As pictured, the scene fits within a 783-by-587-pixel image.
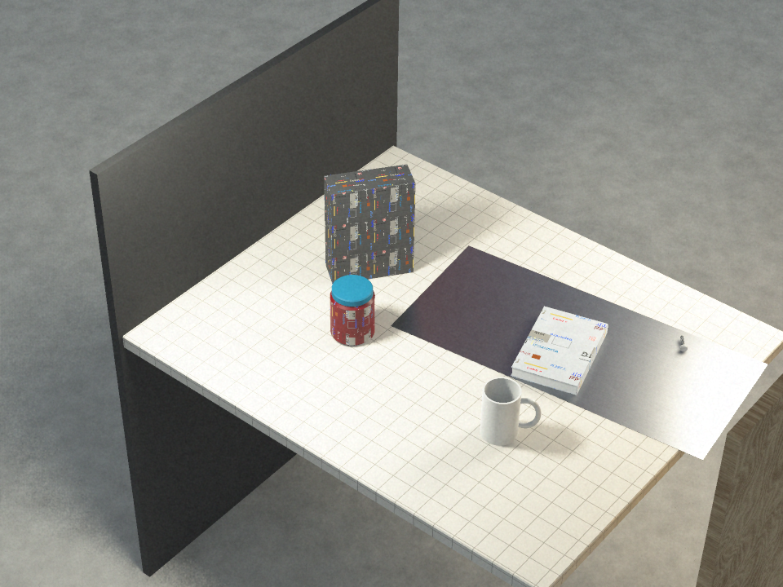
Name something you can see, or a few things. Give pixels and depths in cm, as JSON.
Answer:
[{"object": "box", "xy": [369, 222], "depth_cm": 306.3}, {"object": "mug", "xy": [503, 411], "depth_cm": 276.1}]

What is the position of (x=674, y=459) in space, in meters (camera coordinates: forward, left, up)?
(2.809, -0.487, -0.286)

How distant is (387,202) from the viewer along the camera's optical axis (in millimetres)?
3042

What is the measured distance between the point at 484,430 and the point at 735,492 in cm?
69.8

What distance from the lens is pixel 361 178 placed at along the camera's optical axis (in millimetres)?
3036

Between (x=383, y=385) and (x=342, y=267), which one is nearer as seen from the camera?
(x=383, y=385)

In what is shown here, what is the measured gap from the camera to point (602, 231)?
437.3 cm

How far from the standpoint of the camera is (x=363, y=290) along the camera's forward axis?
2956 millimetres

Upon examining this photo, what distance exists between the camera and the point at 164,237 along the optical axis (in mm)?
2992

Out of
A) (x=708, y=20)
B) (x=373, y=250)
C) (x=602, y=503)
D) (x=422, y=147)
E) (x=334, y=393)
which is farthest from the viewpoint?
(x=708, y=20)

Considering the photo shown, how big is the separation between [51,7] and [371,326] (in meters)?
2.65

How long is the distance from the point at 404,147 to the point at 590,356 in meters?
1.81

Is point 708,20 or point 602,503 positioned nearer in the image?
point 602,503

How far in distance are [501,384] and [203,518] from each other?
98.8cm

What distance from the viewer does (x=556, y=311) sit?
10.012 ft

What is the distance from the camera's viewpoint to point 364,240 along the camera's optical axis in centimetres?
308.6

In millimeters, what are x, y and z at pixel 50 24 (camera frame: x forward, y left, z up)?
(5150, 1078, 851)

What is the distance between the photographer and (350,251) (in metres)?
3.10
